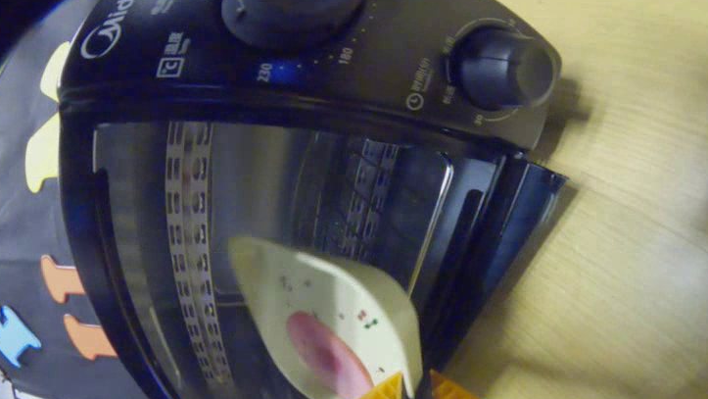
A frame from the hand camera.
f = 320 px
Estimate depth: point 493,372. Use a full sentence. From where the picture was taken, point 493,372 is about 16.8 cm away.
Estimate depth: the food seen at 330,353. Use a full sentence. From where the picture was taken, the food seen at 330,353 is about 18.4 cm away.
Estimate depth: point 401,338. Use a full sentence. From where the picture was taken, point 401,338 is about 11.6 cm away.
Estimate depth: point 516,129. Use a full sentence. From where the picture was taken, point 516,129 is about 12.1 cm away.
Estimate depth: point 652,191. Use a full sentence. From where the picture was taken, point 652,191 is about 9.1 cm away.
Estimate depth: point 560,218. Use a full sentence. From where the picture was taken, point 560,218 is about 13.6 cm away.
